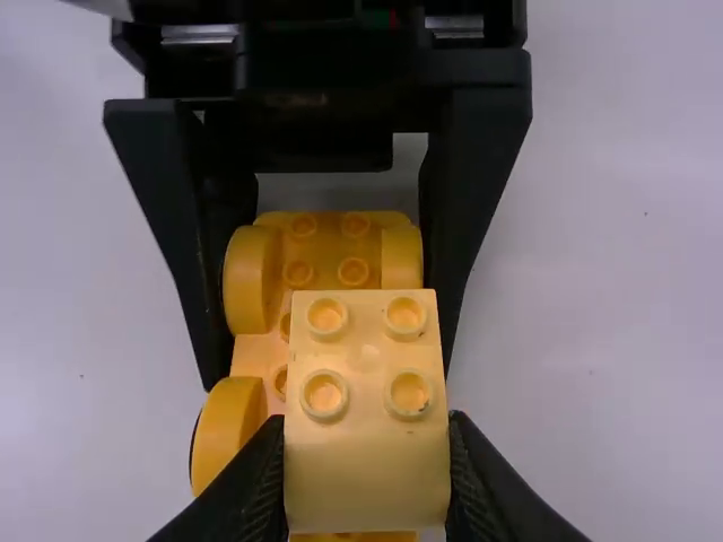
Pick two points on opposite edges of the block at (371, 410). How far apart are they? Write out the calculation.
Real span: about 3.2 cm
Opposite edges: (285, 412), (446, 409)
Apparent span = sqrt((446 - 285)^2 + (412 - 409)^2) = 161 px
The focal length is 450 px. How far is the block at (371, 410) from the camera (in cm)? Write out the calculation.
Depth = focal length * real span / apparent span = 450 * 3.2 / 161 = 8.9 cm
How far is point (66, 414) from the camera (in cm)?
14.0
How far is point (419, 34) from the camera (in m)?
0.096
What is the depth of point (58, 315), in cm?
15.6
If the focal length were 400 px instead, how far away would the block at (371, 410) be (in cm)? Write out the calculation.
Depth = focal length * real span / apparent span = 400 * 3.2 / 161 = 8.0 cm
